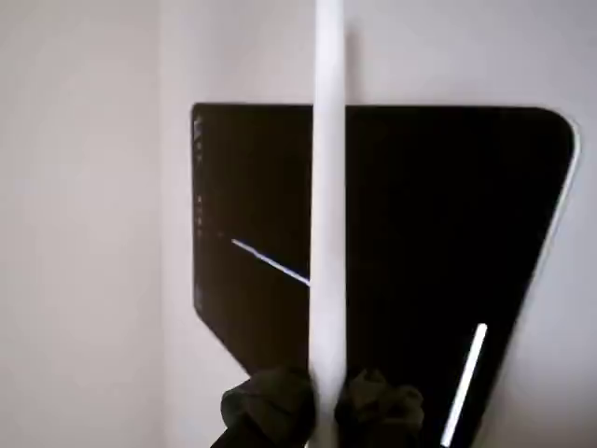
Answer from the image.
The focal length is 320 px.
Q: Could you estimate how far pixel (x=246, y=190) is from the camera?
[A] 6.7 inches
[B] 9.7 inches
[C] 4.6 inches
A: B
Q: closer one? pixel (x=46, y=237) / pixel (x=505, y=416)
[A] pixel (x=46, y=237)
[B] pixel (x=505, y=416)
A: B
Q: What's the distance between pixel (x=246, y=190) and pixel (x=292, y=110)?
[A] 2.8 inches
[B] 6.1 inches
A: A
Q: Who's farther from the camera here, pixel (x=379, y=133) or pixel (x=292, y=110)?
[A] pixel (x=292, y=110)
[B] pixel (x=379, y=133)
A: A
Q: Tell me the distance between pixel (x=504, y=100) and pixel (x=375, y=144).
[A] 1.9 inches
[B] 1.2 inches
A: A
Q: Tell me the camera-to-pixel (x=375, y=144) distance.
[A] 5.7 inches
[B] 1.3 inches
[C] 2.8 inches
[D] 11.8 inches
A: A
